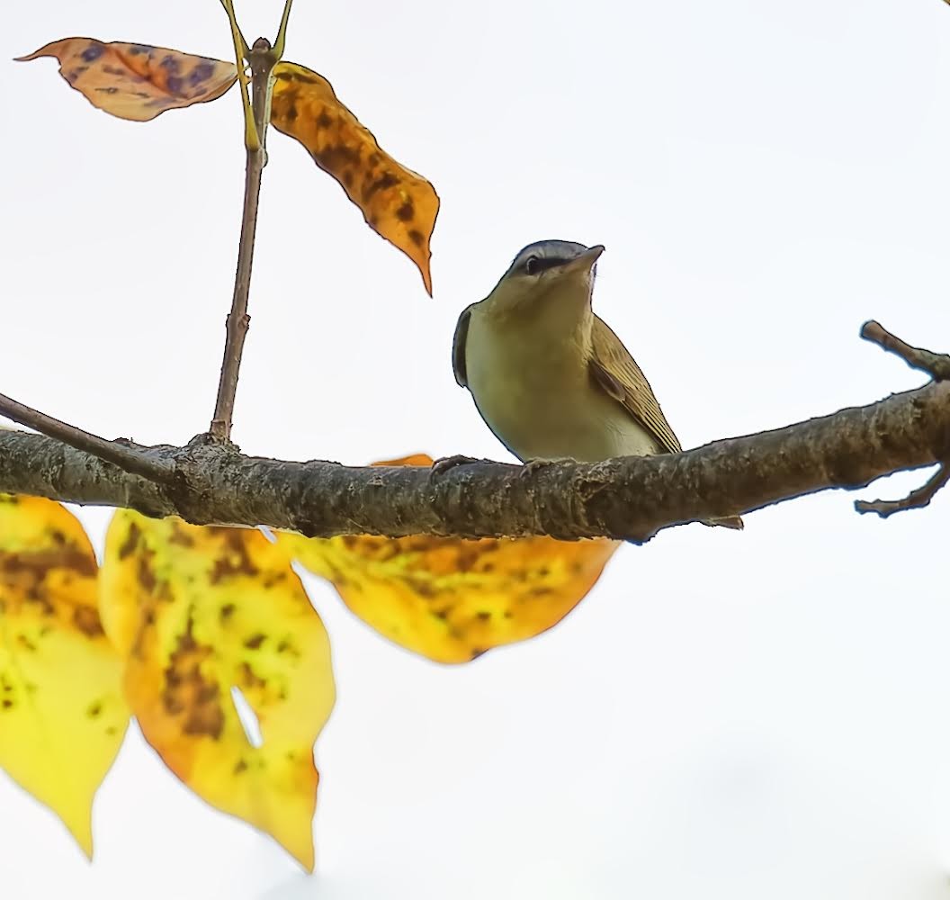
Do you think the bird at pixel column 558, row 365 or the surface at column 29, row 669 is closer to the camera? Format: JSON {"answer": "surface at column 29, row 669"}
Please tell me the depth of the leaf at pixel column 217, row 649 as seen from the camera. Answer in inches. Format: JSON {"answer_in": 17.2}
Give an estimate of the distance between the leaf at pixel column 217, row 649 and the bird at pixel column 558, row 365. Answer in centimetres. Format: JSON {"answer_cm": 13.8}
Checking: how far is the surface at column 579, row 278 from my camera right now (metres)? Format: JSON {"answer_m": 0.509}
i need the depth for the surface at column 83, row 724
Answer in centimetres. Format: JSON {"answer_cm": 44.0}
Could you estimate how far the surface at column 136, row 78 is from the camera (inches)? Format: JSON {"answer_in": 19.2}
